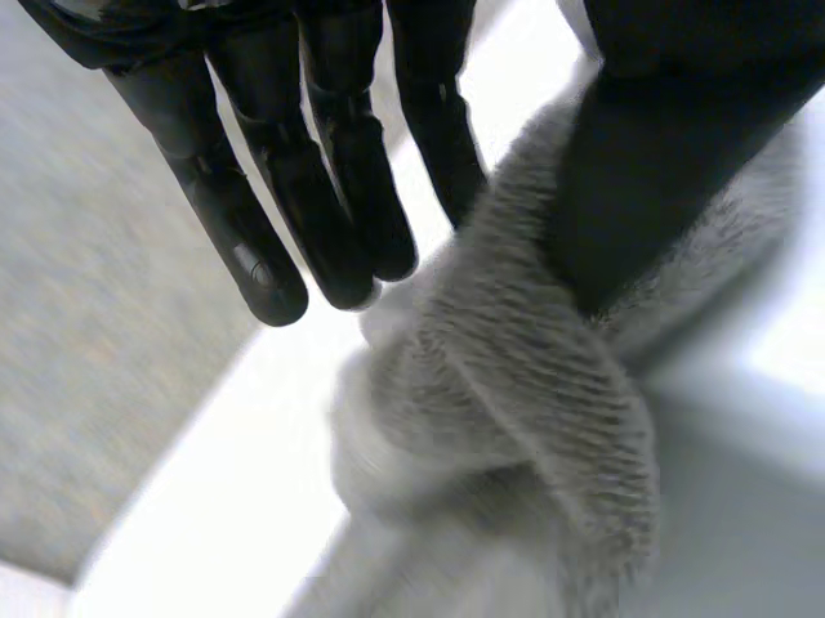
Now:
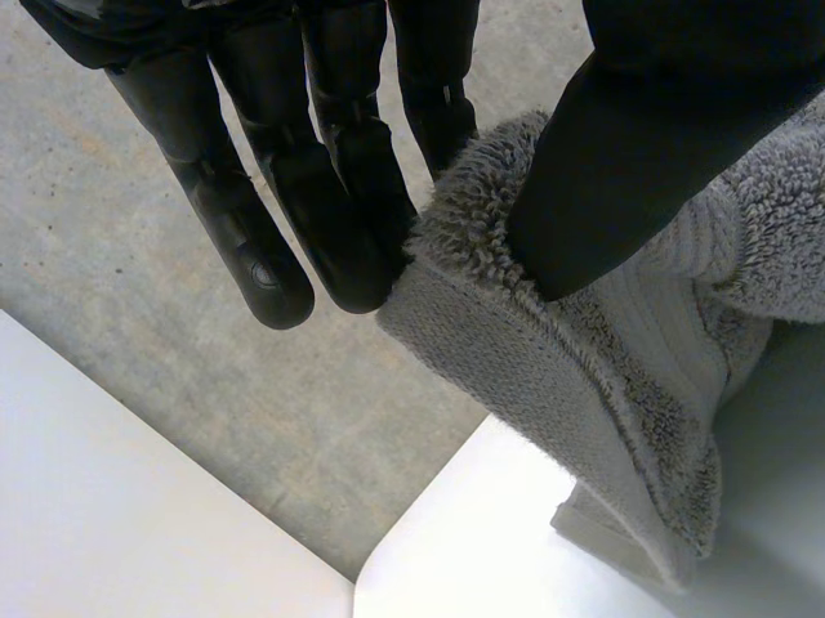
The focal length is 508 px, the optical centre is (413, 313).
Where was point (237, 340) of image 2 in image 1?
out of view
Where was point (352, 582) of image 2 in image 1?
[72, 585]
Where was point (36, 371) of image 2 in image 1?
out of view
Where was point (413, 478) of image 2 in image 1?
[135, 468]
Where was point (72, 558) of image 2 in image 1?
out of view
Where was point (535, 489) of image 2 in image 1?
[216, 467]
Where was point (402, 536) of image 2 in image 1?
[121, 528]
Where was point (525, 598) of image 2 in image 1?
[183, 567]
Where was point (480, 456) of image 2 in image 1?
[193, 439]
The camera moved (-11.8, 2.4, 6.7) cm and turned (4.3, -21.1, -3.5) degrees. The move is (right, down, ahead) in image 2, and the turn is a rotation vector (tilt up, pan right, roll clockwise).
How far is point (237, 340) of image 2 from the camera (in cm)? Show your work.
Match in image 1: out of view, so can't triangulate
Depth by eye ≈ 62.8 cm
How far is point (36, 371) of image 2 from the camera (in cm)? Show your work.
Match in image 1: out of view, so can't triangulate
Depth by eye ≈ 55.7 cm
